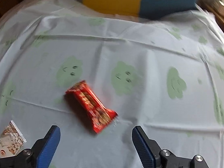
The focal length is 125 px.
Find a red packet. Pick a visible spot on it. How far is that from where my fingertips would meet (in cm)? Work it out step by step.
Where the fingertips would meet: at (96, 128), depth ≈ 12.9 cm
Red packet: at (91, 106), depth ≈ 16.6 cm
Forward = object depth − fingertip depth = 16.6 − 12.9 = 3.7 cm
Right of the fingertips ≈ -0.7 cm
Down from the fingertips ≈ -2.0 cm
Total distance = √(forward² + right² + down²) = √(3.7² + (-0.7)² + (-2.0)²) = 4.3 cm
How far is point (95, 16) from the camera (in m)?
0.586
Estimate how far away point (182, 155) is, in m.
0.132
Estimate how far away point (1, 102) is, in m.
0.185
